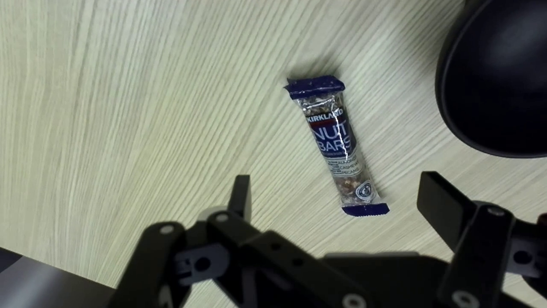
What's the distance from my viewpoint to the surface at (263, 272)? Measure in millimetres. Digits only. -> 88
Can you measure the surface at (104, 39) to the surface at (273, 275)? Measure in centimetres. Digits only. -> 25
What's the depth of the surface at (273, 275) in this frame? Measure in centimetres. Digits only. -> 8
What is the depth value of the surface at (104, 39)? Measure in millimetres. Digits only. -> 253
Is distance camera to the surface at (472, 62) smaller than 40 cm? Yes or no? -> Yes
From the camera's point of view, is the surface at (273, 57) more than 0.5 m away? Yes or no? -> No
